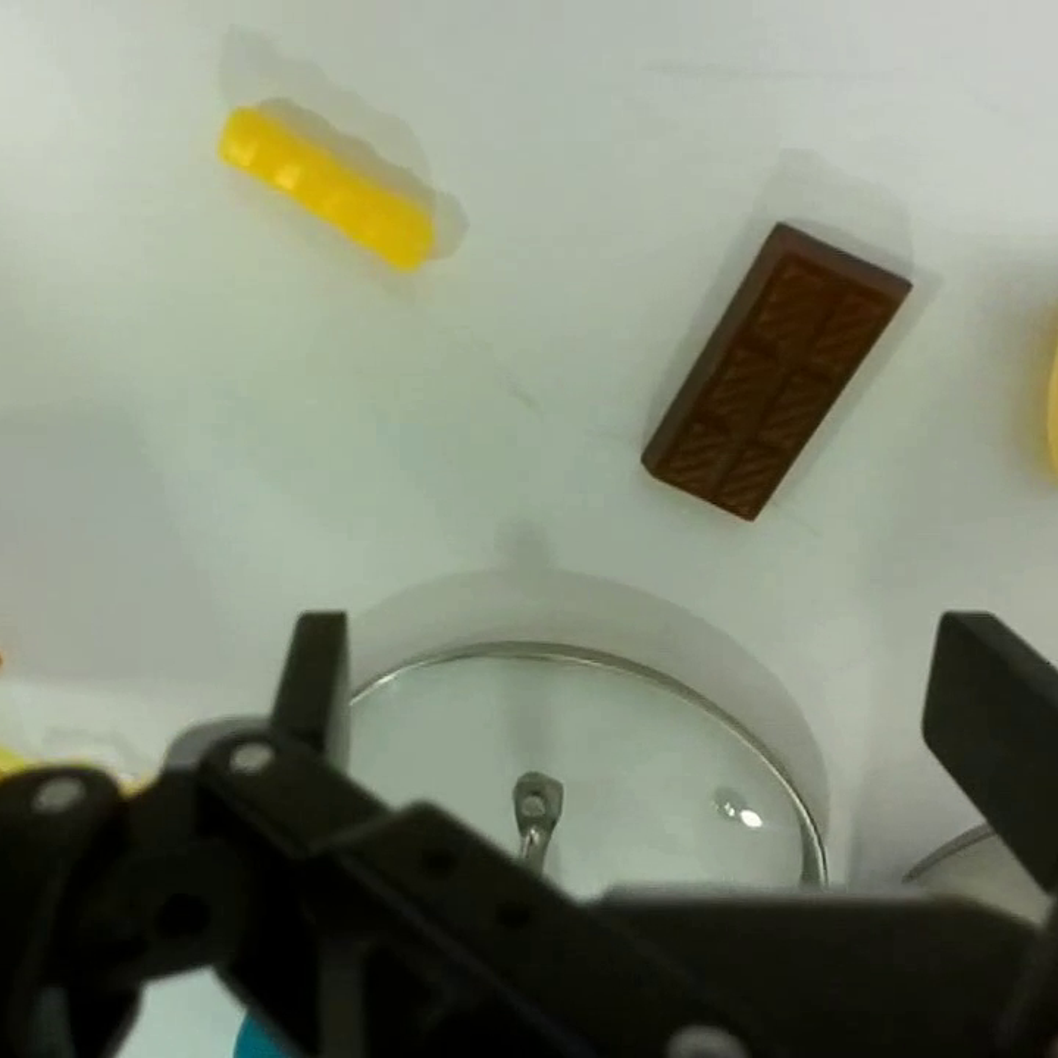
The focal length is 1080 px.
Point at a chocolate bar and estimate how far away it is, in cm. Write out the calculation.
Position in the image: (817, 303)
Opposite edges: (703, 498), (844, 252)
Span in pixels = sqrt((844 - 703)^2 + (498 - 252)^2) = 284 px
True span: about 6.6 cm
Distance = focal length * true span / span in pixels = 1080 * 6.6 / 284 = 25.1 cm
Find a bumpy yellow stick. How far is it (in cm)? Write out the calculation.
Position in the image: (368, 210)
Opposite edges: (226, 122), (430, 250)
Span in pixels = sqrt((430 - 226)^2 + (250 - 122)^2) = 241 px
True span: about 5.5 cm
Distance = focal length * true span / span in pixels = 1080 * 5.5 / 241 = 24.6 cm
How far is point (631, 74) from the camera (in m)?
0.237
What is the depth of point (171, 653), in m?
0.347
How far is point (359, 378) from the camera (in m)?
0.284
